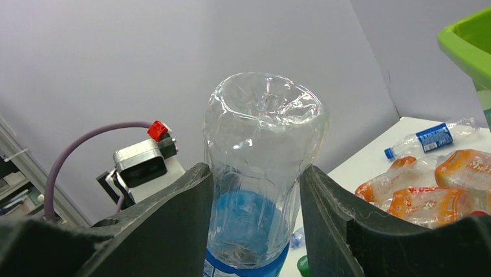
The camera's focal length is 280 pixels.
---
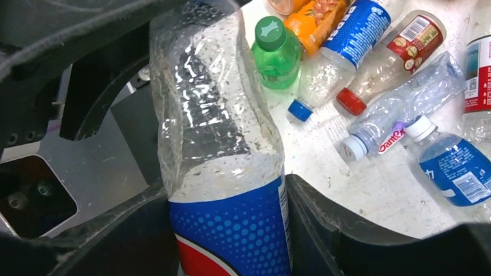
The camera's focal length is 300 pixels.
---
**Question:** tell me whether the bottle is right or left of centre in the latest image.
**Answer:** right

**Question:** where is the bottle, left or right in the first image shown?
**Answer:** right

